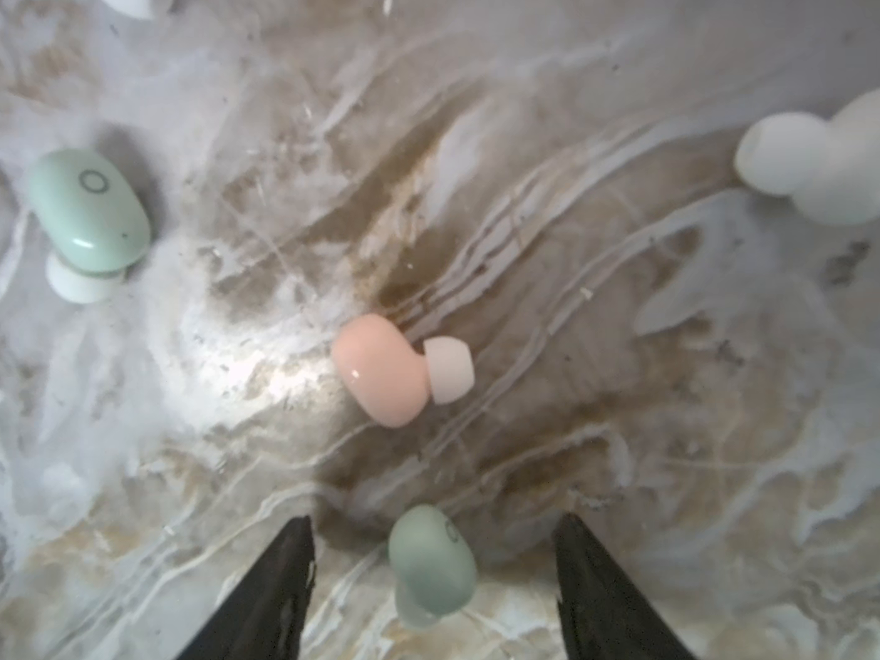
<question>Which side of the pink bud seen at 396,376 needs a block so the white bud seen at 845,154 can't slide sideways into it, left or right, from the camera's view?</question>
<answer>right</answer>
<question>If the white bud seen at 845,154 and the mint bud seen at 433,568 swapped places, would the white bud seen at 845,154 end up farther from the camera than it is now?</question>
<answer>yes</answer>
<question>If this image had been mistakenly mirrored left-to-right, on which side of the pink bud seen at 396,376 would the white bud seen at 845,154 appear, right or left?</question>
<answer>left</answer>
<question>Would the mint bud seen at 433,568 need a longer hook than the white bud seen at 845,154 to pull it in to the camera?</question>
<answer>yes</answer>
